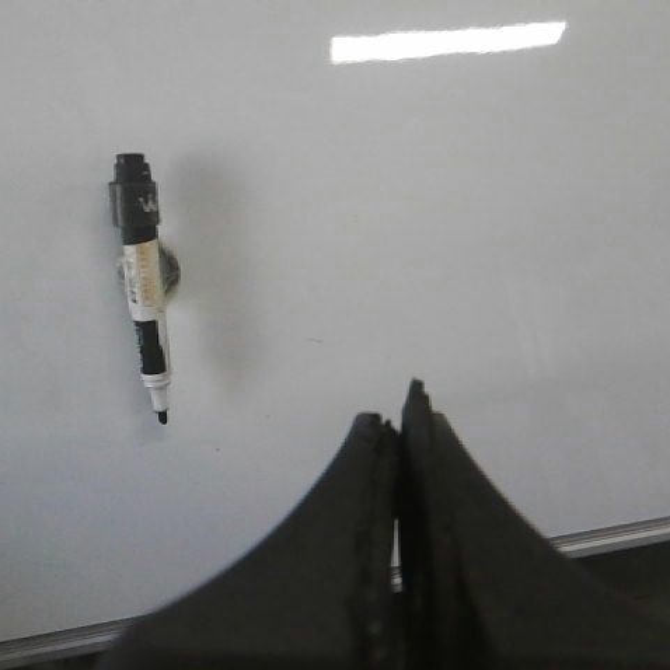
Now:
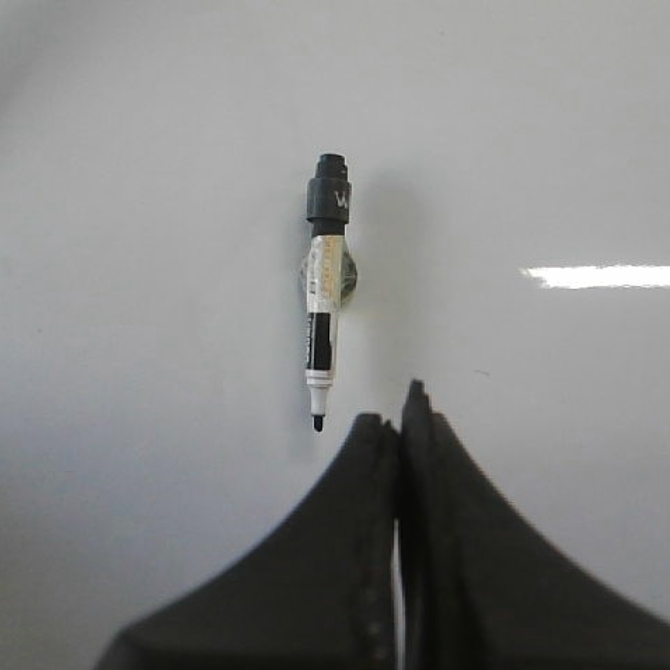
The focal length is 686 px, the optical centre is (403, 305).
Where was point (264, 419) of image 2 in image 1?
[107, 410]
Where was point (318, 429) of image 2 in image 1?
[164, 422]
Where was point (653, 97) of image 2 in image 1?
[460, 59]
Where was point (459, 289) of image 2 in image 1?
[284, 269]
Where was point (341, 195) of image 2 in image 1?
[147, 200]
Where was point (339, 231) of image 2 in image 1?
[152, 236]
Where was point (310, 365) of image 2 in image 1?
[144, 370]
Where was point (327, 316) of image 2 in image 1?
[153, 323]
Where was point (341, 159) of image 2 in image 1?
[140, 157]
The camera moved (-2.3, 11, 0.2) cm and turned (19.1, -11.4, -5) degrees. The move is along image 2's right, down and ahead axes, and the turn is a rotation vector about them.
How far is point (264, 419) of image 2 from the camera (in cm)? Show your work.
In image 1: (107, 410)
Lens distortion: small
Without the rotation = (107, 410) rotated by (-19.1, 11.4, 5) degrees = (219, 628)
Shift in y = 628 − 419 = 209 px
Pixels from centre = 628 − 305 = 323 px
Depth = (focal length × move down − pixels from centre × move ahead) / shift = (686 × 11 − 323 × 0.2) / 209 = (7546 − 64.6) / 209 = 7481.4 / 209 = 35.8 cm
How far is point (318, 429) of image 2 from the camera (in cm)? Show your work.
In image 1: (164, 422)
Lens distortion: small
Without the rotation = (164, 422) rotated by (-19.1, 11.4, 5) degrees = (272, 650)
Shift in y = 650 − 429 = 221 px
Pixels from centre = 650 − 305 = 345 px
Depth = (focal length × move down − pixels from centre × move ahead) / shift = (686 × 11 − 345 × 0.2) / 221 = (7546 − 69) / 221 = 7477 / 221 = 33.8 cm
